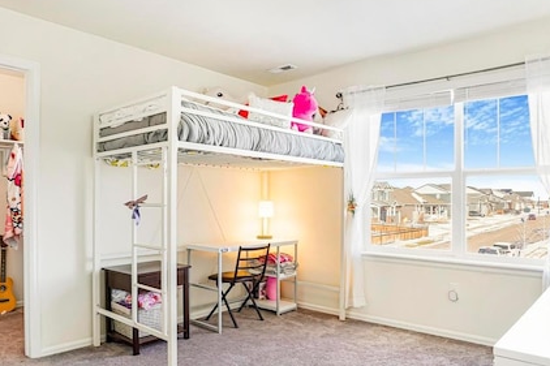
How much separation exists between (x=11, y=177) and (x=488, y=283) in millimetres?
4561

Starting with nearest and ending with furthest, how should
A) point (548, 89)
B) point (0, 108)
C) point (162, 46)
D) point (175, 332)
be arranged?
point (175, 332) < point (548, 89) < point (162, 46) < point (0, 108)

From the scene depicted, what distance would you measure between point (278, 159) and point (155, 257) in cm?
144

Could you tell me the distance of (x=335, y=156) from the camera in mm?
3929

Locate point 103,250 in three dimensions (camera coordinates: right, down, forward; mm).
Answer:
(-1416, 562, 3446)

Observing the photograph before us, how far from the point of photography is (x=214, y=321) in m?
3.97

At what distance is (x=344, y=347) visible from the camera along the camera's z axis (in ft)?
10.8

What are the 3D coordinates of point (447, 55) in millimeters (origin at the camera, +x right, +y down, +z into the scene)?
(1468, -1084, 3631)

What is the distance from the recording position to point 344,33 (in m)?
3.38

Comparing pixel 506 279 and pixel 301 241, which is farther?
pixel 301 241

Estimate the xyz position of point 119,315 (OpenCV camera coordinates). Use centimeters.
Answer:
(-118, 101, 314)

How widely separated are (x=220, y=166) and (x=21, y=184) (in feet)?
6.73

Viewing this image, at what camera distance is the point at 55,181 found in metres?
3.15

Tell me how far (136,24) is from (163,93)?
90cm

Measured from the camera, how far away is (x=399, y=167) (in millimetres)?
4016

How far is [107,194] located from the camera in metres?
3.49

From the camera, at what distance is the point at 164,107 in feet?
8.74

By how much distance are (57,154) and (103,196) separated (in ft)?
1.61

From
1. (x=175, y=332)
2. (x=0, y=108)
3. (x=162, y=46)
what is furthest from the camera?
(x=0, y=108)

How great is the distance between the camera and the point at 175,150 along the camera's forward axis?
8.35 ft

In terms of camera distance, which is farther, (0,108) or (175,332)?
(0,108)

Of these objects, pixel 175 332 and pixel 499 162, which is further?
pixel 499 162

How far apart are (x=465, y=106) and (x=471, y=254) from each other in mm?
1274
